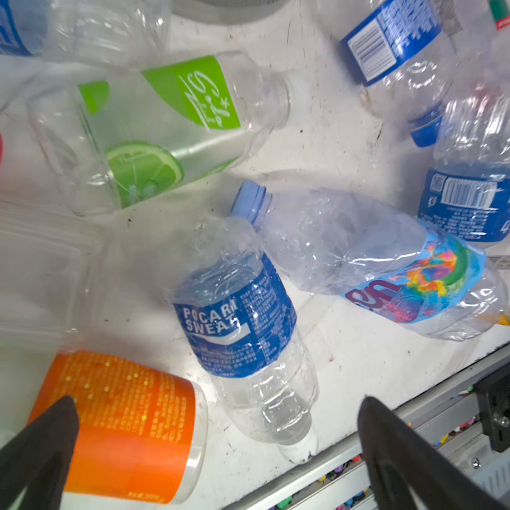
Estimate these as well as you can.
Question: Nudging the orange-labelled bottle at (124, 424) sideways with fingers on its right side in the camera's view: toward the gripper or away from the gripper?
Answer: away from the gripper

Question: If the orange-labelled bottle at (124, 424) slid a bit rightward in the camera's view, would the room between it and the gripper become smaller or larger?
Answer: smaller

